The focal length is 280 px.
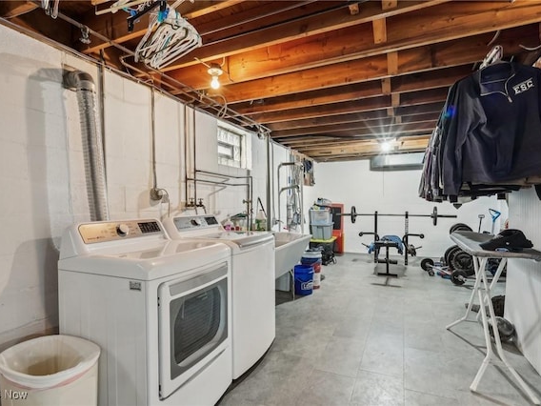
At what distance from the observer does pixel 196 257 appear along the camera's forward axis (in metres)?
1.55

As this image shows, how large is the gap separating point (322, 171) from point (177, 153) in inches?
188

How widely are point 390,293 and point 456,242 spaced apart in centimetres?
181

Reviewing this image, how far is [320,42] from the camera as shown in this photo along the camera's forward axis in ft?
7.17

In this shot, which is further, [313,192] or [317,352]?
[313,192]

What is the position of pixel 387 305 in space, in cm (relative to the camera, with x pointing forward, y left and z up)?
(339, -144, -126)

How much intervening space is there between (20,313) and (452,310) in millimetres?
3935

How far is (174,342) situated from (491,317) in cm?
220

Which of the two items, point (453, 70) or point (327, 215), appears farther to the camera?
point (327, 215)

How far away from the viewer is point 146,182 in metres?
2.43

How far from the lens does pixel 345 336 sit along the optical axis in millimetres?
2635

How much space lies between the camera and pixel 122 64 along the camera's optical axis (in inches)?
90.0

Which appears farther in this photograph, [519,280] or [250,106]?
[250,106]

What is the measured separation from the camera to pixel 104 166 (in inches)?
79.1

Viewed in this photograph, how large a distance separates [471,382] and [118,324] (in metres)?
2.34

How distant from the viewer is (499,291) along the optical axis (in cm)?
383

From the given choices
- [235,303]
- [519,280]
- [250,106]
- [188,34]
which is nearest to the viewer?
[188,34]

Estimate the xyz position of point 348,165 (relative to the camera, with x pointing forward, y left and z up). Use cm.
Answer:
(675, -190, 92)

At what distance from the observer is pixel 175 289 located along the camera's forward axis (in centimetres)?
143

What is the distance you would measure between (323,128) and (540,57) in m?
2.64

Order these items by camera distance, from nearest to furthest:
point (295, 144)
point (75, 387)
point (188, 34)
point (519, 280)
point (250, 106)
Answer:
point (75, 387), point (188, 34), point (519, 280), point (250, 106), point (295, 144)

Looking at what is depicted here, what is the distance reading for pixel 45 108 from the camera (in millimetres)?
1740

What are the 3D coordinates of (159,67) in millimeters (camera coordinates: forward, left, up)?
(2107, 823, 1011)
